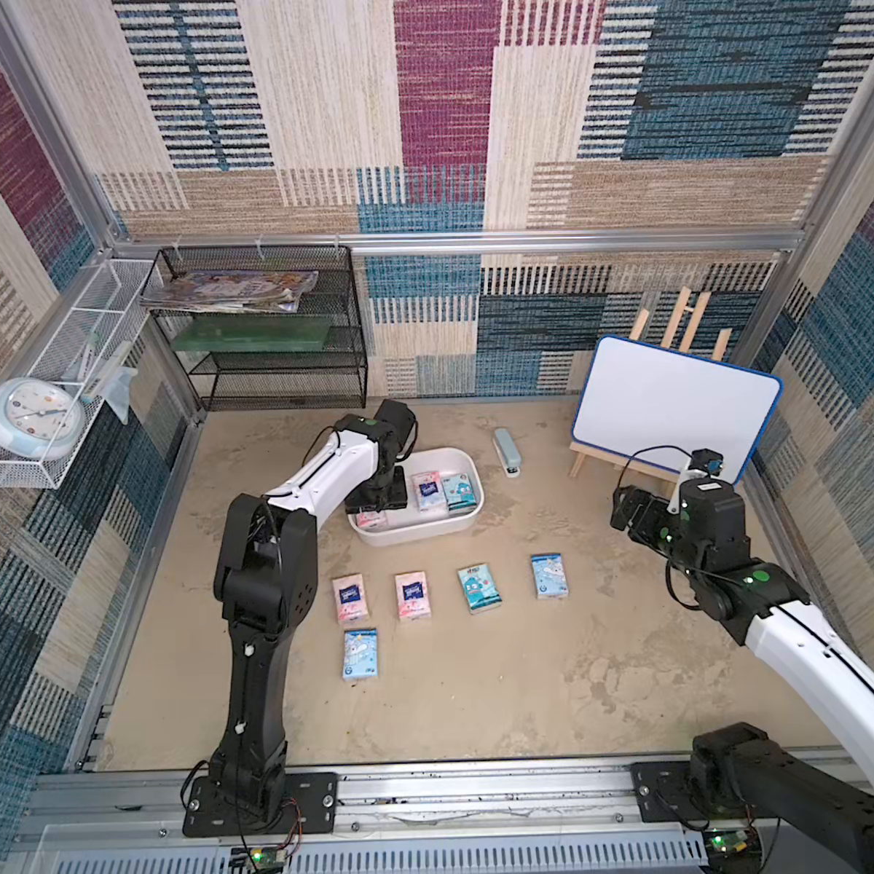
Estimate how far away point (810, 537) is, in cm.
99.8
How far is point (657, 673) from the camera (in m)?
0.861
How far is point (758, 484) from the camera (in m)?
1.135
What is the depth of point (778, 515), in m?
1.086
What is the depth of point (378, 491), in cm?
85.5
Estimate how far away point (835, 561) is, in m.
0.935
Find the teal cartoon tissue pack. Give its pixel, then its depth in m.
(478, 584), 0.925 m
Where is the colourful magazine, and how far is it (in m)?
(182, 295), 0.844 m
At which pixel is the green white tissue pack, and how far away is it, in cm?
(459, 489), 104.1 cm
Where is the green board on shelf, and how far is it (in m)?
(204, 333), 1.002 m
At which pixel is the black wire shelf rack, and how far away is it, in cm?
(219, 380), 115.7 cm
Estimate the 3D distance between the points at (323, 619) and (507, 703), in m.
0.319
